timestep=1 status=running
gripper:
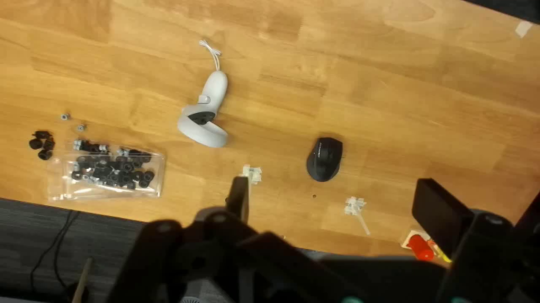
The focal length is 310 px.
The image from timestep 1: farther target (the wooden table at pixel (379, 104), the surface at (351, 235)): The surface at (351, 235).
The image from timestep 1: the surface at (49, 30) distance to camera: 53.0 centimeters.
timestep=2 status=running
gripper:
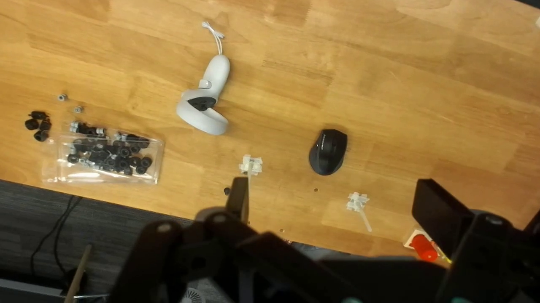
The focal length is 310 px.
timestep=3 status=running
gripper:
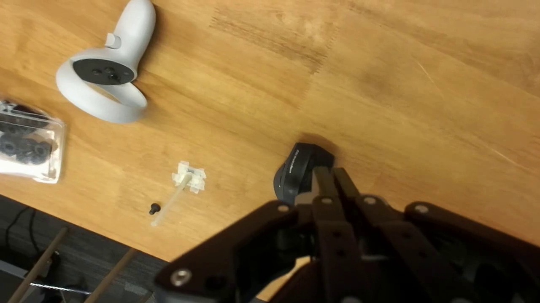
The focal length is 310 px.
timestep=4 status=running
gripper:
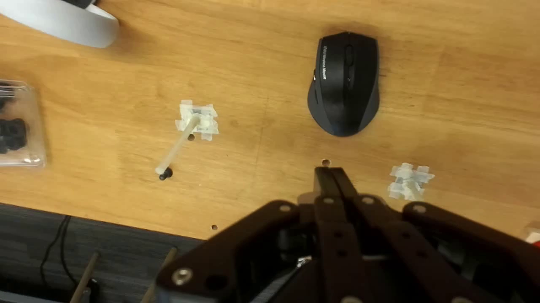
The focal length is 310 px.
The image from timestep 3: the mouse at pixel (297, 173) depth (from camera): 39.1 centimeters.
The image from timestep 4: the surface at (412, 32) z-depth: 29.1 centimeters.
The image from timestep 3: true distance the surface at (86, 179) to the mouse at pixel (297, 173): 31.9 centimeters.
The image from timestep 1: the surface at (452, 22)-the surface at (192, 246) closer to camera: The surface at (192, 246).
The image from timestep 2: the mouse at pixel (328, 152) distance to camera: 61.3 centimeters.
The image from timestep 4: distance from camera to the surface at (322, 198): 13.0 centimeters.
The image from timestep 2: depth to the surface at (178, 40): 53.8 centimeters.
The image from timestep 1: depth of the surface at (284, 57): 57.0 centimeters.
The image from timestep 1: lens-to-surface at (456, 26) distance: 56.4 centimeters.
